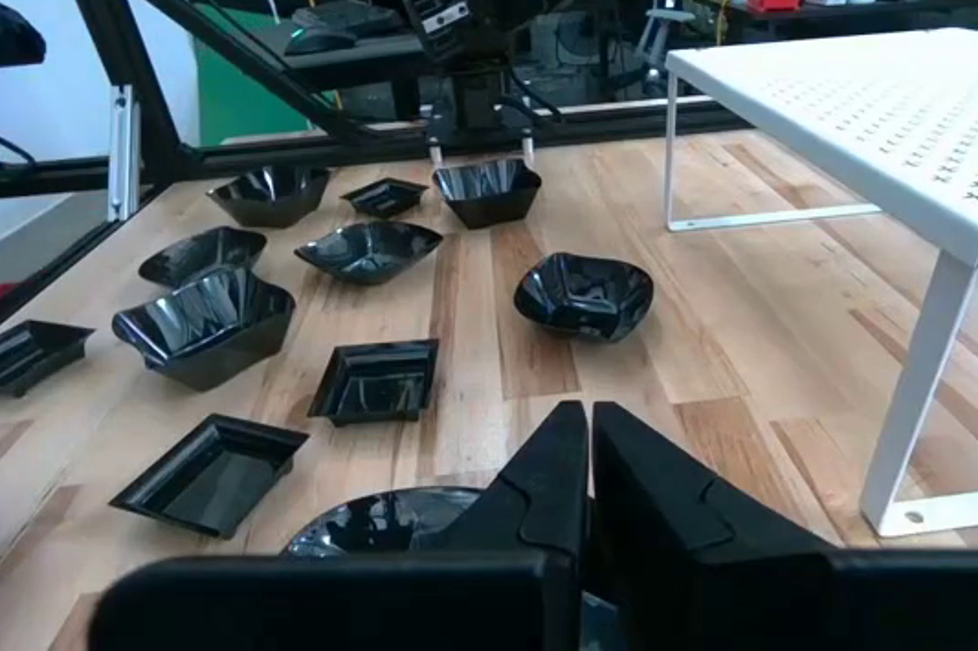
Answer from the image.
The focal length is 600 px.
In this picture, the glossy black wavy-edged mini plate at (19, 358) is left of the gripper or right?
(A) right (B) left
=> (B)
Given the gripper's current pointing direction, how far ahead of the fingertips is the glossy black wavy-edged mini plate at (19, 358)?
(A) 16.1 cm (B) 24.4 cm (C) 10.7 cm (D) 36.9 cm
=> (B)
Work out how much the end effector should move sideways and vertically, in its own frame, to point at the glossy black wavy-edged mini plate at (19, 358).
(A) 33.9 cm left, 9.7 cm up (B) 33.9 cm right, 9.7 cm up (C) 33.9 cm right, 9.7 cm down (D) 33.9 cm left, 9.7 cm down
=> (D)
